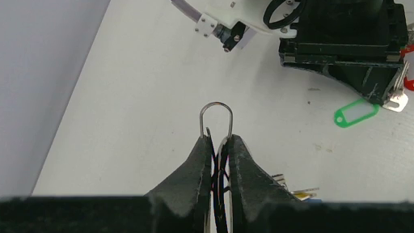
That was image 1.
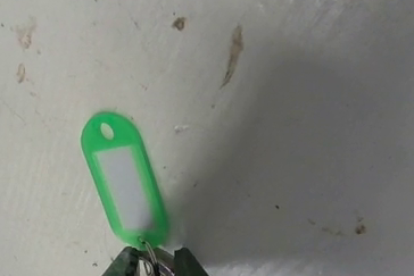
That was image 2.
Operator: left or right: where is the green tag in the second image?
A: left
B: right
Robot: A: left
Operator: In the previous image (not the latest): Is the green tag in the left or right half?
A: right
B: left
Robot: A: right
